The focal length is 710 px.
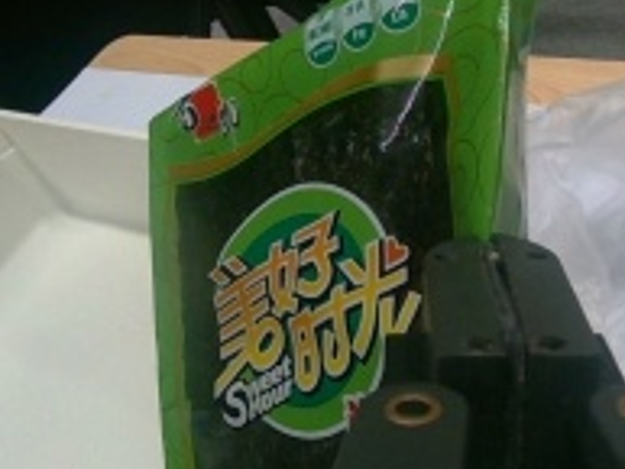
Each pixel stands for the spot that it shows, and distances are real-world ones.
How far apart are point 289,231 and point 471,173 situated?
0.176 feet

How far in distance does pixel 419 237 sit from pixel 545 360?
54mm

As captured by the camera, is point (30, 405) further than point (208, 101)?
Yes

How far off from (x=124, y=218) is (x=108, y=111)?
15.0cm

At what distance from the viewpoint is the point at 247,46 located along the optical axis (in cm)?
58.1

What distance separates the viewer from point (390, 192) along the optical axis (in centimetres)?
13.4

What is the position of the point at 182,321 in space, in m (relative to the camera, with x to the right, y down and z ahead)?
(-0.032, 0.022, 0.184)

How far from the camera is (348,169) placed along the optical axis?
0.473 ft

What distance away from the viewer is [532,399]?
7.6cm

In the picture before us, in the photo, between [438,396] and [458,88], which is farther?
[458,88]

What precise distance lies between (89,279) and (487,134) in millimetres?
370

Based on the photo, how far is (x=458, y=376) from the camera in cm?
7.7

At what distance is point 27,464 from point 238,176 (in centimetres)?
27.2

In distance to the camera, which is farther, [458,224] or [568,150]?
[568,150]

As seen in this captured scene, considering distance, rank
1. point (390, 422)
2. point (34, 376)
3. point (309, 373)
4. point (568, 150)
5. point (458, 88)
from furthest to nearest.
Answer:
point (34, 376)
point (568, 150)
point (309, 373)
point (458, 88)
point (390, 422)

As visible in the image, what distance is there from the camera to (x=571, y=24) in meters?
1.38

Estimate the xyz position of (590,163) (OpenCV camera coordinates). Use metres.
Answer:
(0.105, -0.027, 0.254)

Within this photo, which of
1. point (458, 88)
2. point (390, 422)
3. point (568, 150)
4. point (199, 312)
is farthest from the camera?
point (568, 150)

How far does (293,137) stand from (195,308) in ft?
0.17

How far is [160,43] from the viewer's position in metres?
0.63

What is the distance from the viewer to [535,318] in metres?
0.08

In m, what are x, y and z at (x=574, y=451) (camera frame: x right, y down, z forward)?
(0.029, 0.024, 0.074)

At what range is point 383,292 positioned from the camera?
0.13 m
